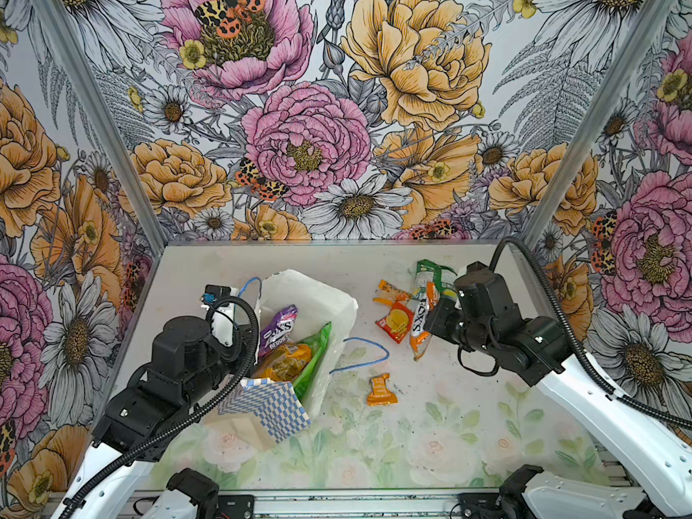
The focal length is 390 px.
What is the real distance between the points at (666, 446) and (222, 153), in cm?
101.9
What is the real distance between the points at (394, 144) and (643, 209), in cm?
57.3
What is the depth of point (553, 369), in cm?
46.6
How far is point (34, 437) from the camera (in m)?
0.731
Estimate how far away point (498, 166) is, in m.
1.073
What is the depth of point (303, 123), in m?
0.964
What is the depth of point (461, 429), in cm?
86.8
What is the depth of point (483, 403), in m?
0.902
